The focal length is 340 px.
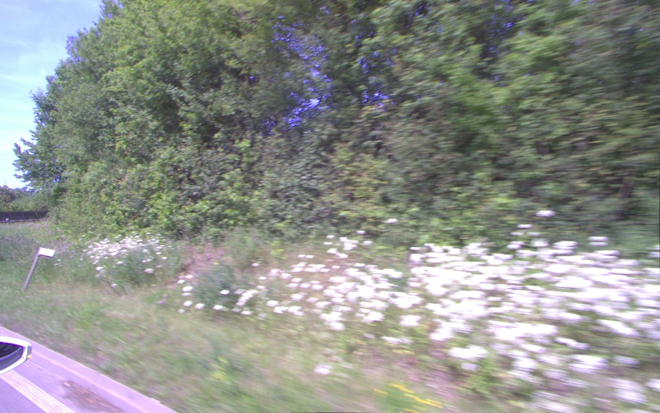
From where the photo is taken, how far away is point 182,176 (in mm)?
9917

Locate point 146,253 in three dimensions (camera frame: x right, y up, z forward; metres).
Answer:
(-4.09, -0.86, 7.51)

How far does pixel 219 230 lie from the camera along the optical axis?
8.68 meters

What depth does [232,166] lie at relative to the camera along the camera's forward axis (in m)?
8.97

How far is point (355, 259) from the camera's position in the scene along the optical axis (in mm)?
5990

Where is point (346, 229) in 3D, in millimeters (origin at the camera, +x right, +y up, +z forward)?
(307, -302, 6544)

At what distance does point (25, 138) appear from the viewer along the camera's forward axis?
2520 centimetres

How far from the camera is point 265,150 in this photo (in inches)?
365

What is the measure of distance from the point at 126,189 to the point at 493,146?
1167 centimetres

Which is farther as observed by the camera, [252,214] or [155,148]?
[155,148]

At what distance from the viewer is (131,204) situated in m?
11.3

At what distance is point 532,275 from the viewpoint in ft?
13.5

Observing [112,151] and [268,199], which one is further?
[112,151]

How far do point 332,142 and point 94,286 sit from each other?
6197mm

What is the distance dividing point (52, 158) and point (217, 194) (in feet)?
85.8

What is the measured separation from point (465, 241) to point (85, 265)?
28.9 feet

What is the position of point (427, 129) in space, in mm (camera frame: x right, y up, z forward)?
(1648, 1362, 5764)

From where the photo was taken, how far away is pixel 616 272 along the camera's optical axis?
3.67 metres

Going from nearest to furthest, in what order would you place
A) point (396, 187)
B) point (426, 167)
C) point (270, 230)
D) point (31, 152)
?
point (426, 167) → point (396, 187) → point (270, 230) → point (31, 152)

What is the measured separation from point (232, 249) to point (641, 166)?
6518mm

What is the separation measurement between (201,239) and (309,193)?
3846 millimetres

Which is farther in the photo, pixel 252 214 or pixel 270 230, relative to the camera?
pixel 252 214

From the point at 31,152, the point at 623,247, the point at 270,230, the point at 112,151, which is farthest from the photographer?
the point at 31,152
